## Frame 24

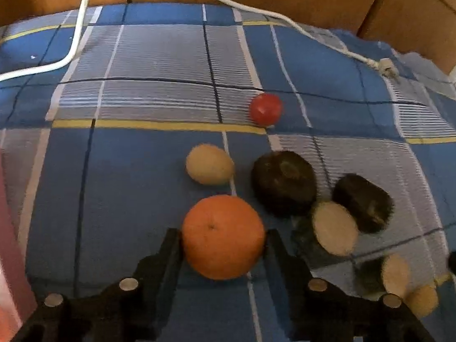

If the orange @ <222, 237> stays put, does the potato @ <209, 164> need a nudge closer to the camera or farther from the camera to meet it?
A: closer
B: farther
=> A
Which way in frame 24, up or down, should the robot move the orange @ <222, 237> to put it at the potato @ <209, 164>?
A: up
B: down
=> A
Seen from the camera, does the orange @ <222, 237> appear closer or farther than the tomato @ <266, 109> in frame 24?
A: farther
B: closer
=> B
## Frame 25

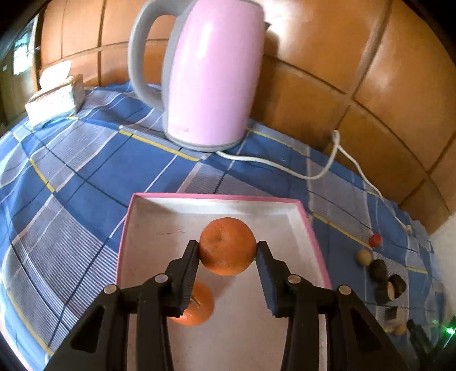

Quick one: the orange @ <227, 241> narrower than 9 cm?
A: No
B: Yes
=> B
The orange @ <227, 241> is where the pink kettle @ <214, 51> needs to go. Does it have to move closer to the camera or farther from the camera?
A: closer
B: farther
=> A
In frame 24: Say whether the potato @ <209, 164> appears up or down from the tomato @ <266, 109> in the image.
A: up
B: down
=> B
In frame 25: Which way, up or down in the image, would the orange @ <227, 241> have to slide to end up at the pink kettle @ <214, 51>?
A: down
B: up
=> B
